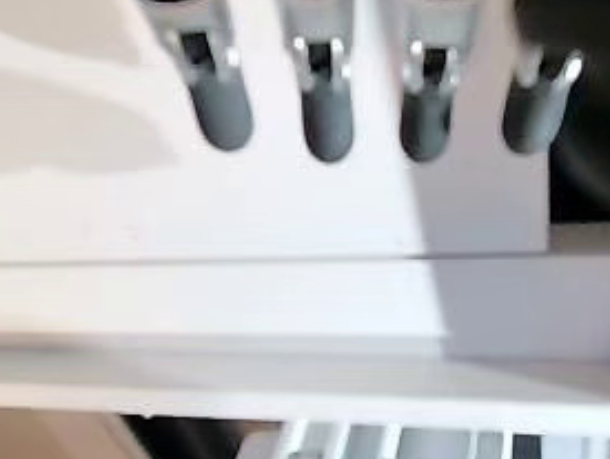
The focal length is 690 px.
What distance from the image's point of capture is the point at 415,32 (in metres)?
0.143

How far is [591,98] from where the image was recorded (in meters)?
0.067

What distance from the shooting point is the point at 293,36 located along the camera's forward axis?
0.149m

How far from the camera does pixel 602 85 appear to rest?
0.211ft
